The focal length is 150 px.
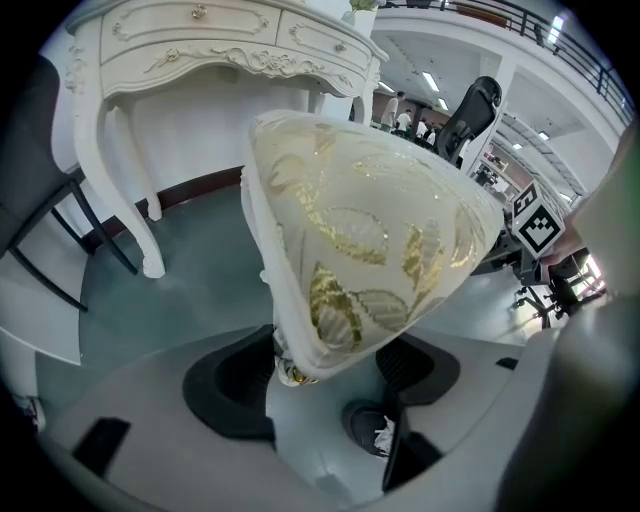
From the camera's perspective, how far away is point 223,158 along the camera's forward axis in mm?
630

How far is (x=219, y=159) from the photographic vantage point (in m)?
0.617

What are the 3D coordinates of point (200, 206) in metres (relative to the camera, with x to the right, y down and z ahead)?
(-0.614, -0.232, 0.609)

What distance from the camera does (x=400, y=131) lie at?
1.013 metres

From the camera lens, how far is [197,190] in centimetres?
62.5

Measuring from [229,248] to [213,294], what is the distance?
184mm

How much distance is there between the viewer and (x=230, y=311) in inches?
14.97

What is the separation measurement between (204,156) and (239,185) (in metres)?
0.254

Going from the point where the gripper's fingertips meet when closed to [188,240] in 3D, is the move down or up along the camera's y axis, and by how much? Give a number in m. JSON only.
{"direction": "up", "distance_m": 0.104}

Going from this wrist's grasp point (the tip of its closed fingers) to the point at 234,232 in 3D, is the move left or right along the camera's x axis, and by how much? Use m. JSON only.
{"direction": "left", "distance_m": 0.374}

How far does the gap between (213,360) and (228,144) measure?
929 millimetres

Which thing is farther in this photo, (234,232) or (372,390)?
(234,232)

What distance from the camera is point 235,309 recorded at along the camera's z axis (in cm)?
38.8

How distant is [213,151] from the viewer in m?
0.567

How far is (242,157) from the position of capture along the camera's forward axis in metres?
0.699

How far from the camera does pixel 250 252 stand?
51.6 cm

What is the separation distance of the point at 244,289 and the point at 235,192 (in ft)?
1.914

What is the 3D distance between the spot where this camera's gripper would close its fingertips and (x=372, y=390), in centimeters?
36.7

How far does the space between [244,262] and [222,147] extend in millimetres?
625

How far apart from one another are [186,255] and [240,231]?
9.04 inches

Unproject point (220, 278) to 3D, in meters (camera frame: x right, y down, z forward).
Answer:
(-0.337, 0.083, 0.431)

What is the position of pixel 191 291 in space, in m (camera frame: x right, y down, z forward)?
(-0.419, 0.122, 0.378)
